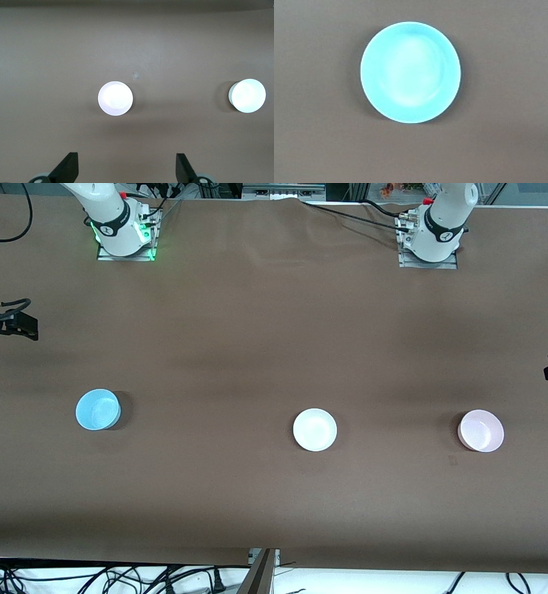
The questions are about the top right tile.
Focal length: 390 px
Compared to 30 cm, is the blue bowl at pixel [411, 72] wider? Return a boolean.
false
